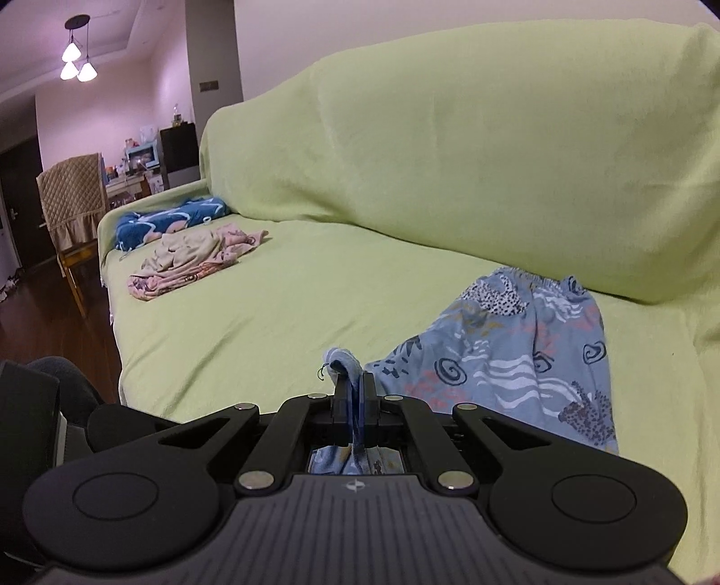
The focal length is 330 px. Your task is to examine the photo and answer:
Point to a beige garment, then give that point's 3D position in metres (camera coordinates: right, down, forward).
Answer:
(194, 256), at (-0.367, -0.111, 0.700)

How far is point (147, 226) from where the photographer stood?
3.441 ft

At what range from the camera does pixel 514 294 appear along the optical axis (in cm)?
38.7

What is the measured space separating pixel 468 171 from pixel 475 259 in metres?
0.15

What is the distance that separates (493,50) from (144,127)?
11.597 ft

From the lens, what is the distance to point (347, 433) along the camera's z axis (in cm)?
9.2

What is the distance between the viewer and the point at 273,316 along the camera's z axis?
454mm

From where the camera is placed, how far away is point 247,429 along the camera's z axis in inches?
3.00

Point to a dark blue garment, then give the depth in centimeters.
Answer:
[166,221], 109.3 centimeters

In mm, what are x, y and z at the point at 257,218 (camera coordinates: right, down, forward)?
(-333, -297, 1087)

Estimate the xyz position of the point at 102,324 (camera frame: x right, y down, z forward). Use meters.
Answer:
(-1.439, 0.108, 1.520)

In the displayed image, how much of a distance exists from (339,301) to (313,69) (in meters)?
0.62

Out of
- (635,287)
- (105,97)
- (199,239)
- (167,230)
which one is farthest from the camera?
(105,97)

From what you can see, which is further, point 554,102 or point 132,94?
point 132,94

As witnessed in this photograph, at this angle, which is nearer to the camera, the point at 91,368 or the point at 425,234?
the point at 425,234

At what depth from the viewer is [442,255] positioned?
1.906 feet

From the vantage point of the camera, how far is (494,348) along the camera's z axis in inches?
12.35

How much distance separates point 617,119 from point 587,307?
25.0 centimetres

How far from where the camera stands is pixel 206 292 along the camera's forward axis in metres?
0.56
